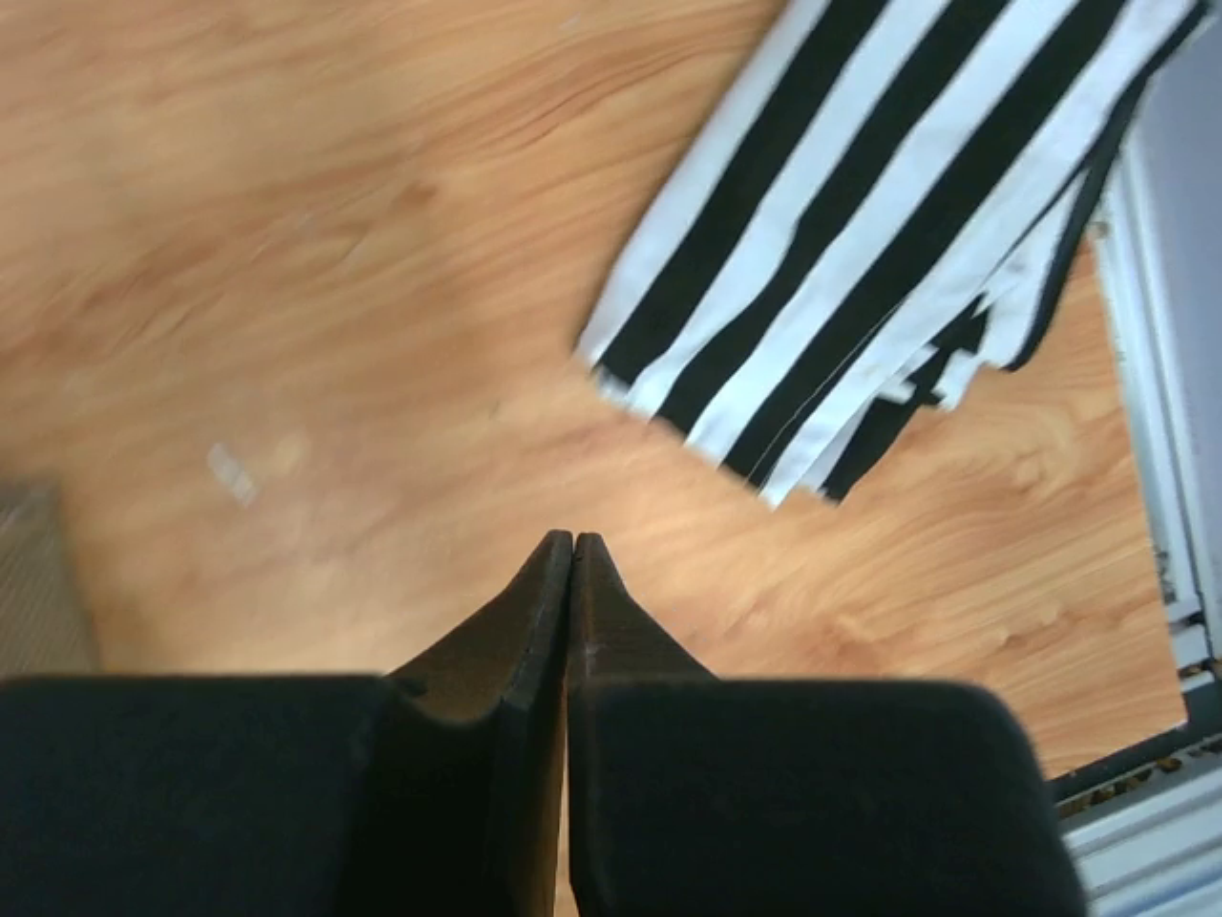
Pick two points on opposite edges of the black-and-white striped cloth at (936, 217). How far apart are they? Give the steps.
Physical span: about 16.0 cm
Endpoints: (734, 85), (1057, 297)
Apparent span = sqrt((1057 - 734)^2 + (297 - 85)^2) = 386 px
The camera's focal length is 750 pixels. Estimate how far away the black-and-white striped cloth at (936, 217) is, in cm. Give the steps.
Distance from the camera = focal length * physical span / apparent span = 750 * 16.0 / 386 = 31.1 cm
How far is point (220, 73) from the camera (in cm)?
26.7
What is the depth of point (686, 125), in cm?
29.0
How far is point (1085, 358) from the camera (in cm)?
33.2
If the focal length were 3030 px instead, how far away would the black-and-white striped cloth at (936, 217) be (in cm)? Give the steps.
Distance from the camera = focal length * physical span / apparent span = 3030 * 16.0 / 386 = 125.6 cm
